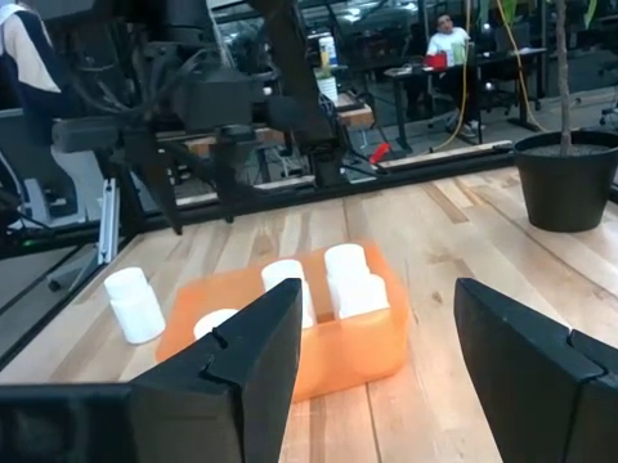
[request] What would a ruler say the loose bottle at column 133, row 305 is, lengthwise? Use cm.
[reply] 8cm
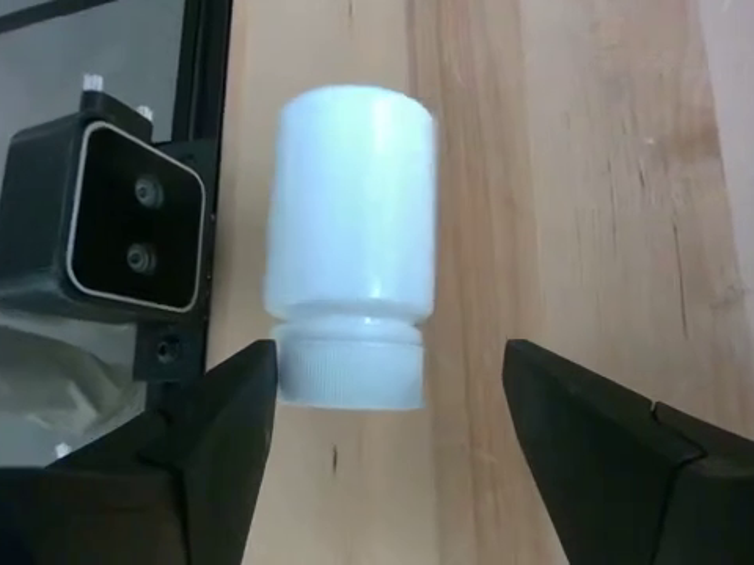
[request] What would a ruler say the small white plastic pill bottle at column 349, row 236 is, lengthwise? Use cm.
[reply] 7cm
